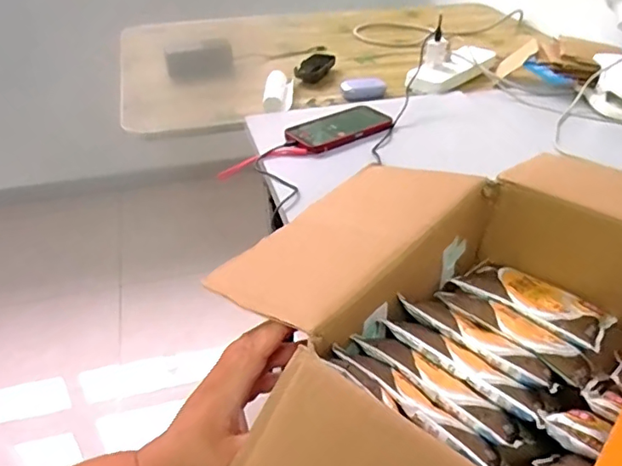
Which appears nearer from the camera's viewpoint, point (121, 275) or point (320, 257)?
point (320, 257)

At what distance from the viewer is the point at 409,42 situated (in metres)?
1.195

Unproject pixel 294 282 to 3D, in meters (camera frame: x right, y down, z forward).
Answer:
(-0.012, 0.038, 0.415)

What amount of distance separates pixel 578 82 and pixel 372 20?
1.797 ft

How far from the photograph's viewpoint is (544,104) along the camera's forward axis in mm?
967

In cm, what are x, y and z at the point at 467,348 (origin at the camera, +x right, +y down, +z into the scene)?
(11.5, 8.5, 39.9)

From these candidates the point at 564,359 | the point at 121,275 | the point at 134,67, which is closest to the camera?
the point at 564,359

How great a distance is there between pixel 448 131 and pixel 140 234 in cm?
132.3

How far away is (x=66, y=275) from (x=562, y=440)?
1891 millimetres

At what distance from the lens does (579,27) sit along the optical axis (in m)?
1.758

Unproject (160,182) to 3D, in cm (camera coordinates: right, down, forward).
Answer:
(-57.3, -19.3, 206.5)

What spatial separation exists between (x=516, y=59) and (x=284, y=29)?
0.545 m

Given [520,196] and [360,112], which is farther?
[360,112]

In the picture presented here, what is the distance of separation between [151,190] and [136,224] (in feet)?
0.562

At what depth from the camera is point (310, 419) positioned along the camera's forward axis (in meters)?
0.327

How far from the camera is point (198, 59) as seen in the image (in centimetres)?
108.5

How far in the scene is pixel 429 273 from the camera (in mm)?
470

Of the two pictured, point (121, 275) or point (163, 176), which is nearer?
point (121, 275)

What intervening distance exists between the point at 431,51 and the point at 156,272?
120.4 cm

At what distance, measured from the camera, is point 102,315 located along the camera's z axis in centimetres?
178.0

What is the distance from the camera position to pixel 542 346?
40.5cm

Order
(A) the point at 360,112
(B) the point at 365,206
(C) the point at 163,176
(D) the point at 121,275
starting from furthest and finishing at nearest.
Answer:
1. (C) the point at 163,176
2. (D) the point at 121,275
3. (A) the point at 360,112
4. (B) the point at 365,206

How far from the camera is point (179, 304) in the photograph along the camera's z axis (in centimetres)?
198.1
